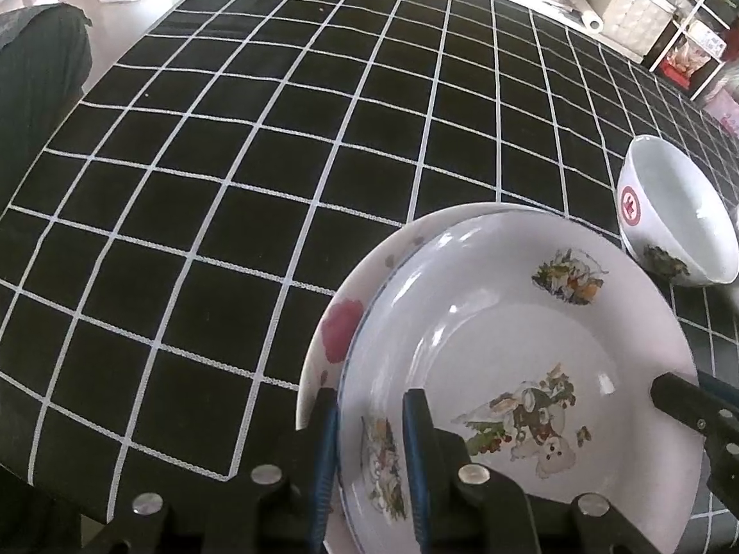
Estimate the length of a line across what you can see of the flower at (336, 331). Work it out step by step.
Physical span ≈ 2.1 cm
Endpoints: (326, 358), (350, 299)
Span in the image = √((350 − 326)² + (358 − 299)²) = 64 px
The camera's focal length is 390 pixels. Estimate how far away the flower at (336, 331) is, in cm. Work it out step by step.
Depth = focal length × physical span / span in the image = 390 × 2.1 / 64 = 12.8 cm
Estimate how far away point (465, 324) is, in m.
0.151
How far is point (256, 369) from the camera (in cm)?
16.3
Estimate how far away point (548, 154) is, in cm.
25.1
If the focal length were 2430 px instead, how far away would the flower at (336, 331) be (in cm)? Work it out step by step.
Depth = focal length × physical span / span in the image = 2430 × 2.1 / 64 = 79.7 cm
